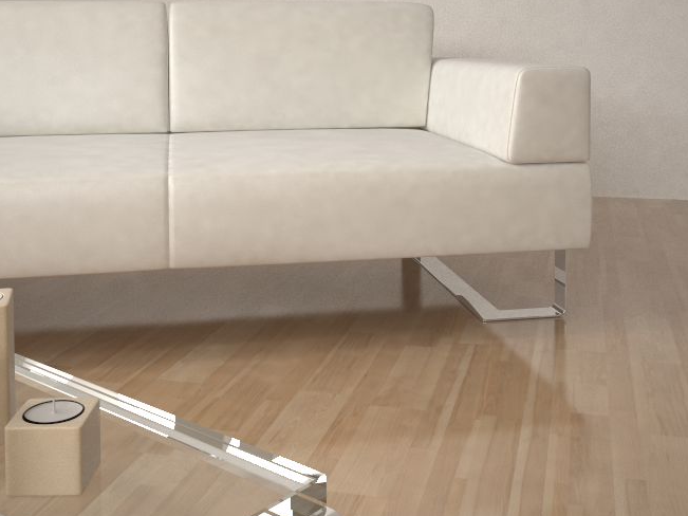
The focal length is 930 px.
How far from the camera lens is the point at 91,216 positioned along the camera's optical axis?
70.5 inches

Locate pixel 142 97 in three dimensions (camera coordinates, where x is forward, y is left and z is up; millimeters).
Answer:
(2345, 518, 406)

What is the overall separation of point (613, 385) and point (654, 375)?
0.34ft

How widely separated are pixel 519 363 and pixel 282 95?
96 cm

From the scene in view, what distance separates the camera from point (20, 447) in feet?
2.76

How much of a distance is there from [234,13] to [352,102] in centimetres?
40

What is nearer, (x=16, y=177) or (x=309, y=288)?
(x=16, y=177)

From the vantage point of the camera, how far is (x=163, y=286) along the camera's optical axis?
246cm

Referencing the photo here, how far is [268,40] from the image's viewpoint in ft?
7.87

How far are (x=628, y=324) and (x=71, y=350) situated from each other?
120 cm

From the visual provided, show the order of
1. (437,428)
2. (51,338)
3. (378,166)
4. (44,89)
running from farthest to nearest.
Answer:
(44,89)
(51,338)
(378,166)
(437,428)

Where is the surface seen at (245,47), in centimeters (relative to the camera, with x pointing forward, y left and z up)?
(239, 26, 55)

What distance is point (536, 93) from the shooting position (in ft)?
6.22

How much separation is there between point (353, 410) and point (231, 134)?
878 mm

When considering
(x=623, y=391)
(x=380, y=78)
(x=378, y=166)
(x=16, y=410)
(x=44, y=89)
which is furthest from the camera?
(x=380, y=78)

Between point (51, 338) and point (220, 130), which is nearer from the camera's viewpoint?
point (51, 338)

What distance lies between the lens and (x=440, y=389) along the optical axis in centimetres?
176

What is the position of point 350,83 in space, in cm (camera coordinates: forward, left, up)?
(244, -2, 46)

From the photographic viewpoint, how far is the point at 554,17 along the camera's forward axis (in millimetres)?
3566

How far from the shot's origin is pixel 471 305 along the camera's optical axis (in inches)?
88.7

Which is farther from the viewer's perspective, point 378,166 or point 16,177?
point 378,166

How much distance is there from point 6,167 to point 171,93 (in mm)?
637

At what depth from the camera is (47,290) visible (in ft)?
7.96
